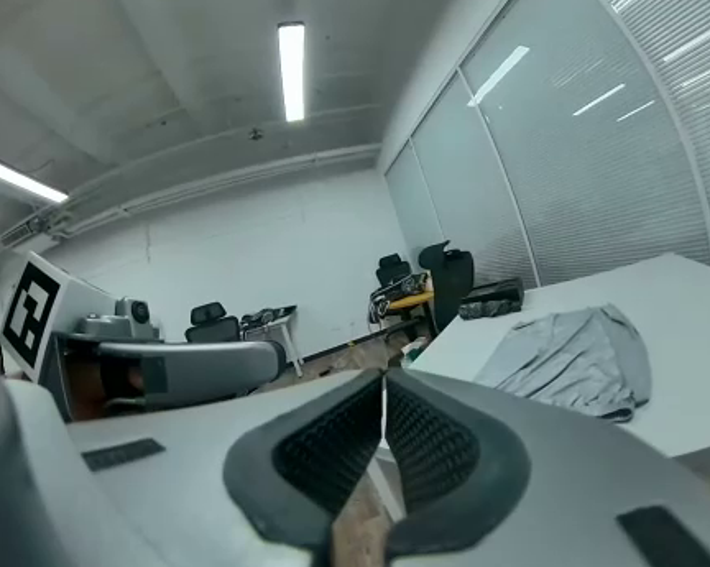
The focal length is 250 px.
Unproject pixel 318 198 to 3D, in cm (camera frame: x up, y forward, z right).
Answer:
(121.2, 342.9, -55.2)

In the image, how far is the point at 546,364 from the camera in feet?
1.469

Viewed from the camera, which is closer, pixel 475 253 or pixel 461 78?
pixel 461 78

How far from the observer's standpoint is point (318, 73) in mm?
2388

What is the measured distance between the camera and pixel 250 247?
10.864 feet

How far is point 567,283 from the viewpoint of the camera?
84.5 cm

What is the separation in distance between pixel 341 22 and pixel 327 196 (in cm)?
221.8

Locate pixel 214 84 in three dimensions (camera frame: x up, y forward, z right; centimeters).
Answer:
(223.7, 220.6, -175.3)

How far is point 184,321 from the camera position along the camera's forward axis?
3.192 meters

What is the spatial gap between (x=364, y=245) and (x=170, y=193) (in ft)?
9.087

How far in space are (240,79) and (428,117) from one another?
7.465 feet

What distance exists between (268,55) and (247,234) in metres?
2.254

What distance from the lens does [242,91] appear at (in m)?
2.450

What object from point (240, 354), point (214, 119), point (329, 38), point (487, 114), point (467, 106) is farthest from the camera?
point (214, 119)

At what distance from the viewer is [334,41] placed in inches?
77.97

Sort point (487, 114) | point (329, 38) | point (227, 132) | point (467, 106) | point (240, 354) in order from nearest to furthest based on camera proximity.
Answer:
point (240, 354) < point (487, 114) < point (467, 106) < point (329, 38) < point (227, 132)

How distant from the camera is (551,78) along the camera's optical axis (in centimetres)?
78.0

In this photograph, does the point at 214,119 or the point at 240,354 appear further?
the point at 214,119

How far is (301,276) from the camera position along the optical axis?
134.60 inches

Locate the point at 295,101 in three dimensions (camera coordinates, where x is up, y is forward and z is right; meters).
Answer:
(1.706, 1.977, -0.627)

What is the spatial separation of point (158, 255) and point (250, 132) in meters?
2.195

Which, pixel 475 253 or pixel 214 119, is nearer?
pixel 475 253

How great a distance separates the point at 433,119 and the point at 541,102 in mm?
1171
